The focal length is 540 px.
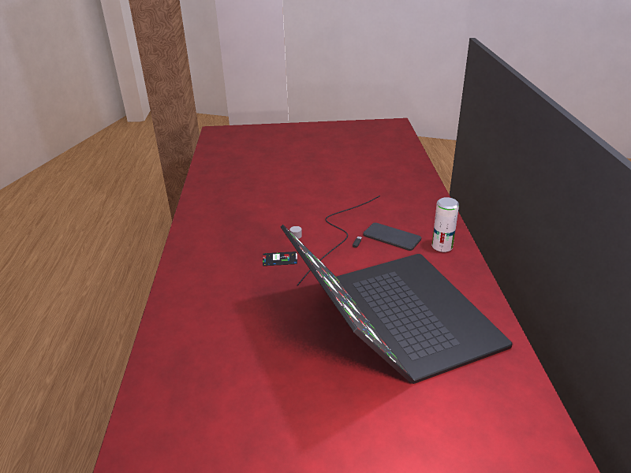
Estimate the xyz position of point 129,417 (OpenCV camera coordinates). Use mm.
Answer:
(-331, 323, 963)

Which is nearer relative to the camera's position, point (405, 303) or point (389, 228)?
point (405, 303)

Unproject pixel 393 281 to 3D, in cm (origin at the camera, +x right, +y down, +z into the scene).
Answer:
(18.2, 10.3, 125.3)

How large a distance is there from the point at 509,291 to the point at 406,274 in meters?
0.62

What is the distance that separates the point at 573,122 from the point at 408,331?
65.8cm

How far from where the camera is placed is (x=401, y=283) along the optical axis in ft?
4.08

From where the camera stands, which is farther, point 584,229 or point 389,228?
point 389,228

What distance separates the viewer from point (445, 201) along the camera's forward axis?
51.74 inches

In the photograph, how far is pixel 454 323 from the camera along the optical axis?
113.0 cm

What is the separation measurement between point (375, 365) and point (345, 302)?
0.489 ft

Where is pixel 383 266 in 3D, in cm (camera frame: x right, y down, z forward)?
(16.5, 7.1, 130.4)

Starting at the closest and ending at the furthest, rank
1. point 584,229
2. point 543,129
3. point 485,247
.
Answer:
point 584,229 < point 543,129 < point 485,247

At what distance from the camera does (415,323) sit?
1131mm

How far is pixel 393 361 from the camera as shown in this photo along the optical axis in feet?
3.15

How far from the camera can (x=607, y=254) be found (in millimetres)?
1176

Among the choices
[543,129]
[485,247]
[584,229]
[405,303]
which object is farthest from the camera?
[485,247]

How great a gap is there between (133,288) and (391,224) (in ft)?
4.30

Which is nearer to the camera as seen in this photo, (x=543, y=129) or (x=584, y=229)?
(x=584, y=229)

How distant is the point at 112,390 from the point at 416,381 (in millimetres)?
1241

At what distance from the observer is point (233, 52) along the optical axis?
2.32 meters

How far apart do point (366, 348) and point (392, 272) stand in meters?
0.25

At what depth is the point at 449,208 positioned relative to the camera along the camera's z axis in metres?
1.29

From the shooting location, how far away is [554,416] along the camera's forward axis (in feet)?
3.10
